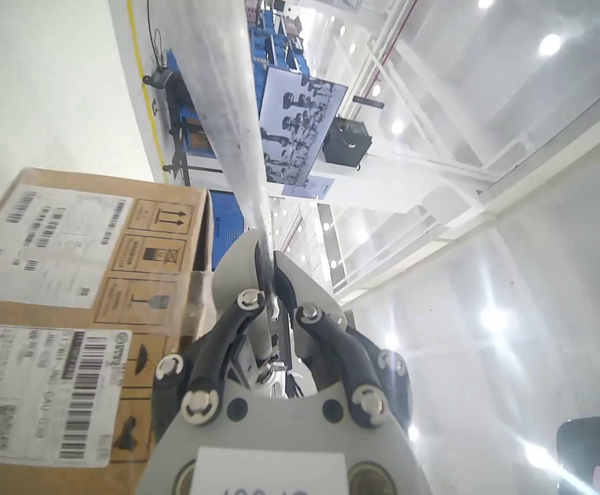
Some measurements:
[request] Which would the camera see as farther away: point <367, 16> or point <468, 454>?
[reply] Point <367, 16>
[request] depth from camera for point <423, 118>
Use m.
[reply] Around 4.00 m
[request] So which is further, point <72, 346> or point <294, 28>?
[reply] Point <294, 28>
